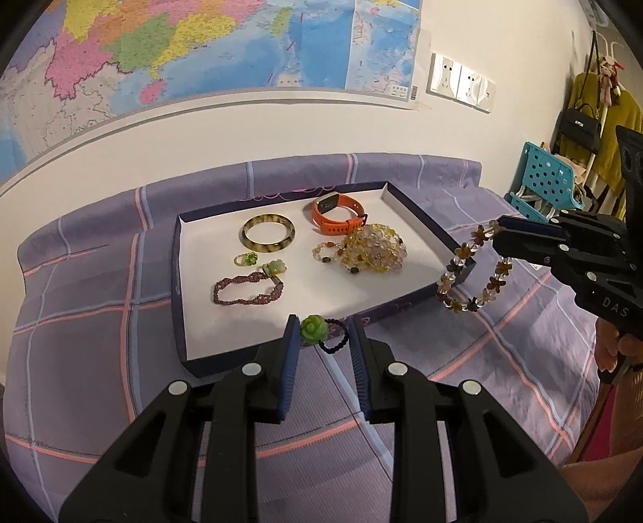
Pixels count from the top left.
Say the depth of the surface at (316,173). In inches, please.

around 14.7 inches

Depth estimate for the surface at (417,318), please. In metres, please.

around 0.220 metres

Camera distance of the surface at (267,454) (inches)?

around 4.9 inches

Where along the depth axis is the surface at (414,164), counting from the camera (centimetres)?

around 44.2 centimetres

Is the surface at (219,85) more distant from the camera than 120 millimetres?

yep

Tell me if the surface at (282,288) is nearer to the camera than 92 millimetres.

nope

